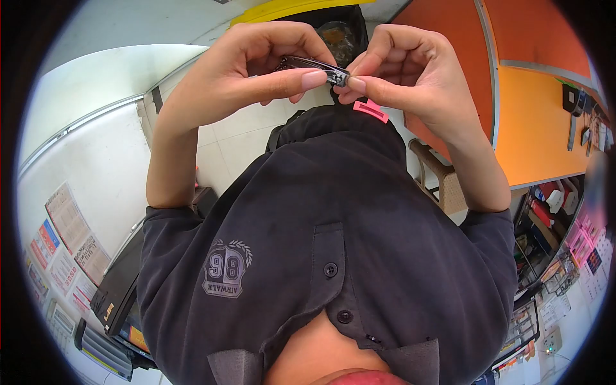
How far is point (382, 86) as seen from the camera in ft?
0.331

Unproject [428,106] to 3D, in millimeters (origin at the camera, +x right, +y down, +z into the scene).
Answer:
(68, -55, 101)

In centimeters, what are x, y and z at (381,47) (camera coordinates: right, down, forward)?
(4.0, -9.5, 9.7)

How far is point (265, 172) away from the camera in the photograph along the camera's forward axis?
0.222m

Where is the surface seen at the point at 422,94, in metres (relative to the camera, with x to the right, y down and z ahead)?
(0.064, -0.062, 0.100)

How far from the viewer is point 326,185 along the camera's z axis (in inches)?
7.88

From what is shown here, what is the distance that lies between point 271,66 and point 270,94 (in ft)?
0.153

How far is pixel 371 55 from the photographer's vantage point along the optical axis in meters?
0.101

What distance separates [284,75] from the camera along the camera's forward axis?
95mm

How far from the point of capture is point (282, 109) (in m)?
1.218

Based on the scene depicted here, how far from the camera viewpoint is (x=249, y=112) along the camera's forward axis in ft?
3.984

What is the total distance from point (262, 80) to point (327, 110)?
0.272 meters

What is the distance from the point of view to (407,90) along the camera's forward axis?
100mm

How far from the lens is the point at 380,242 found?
160 mm
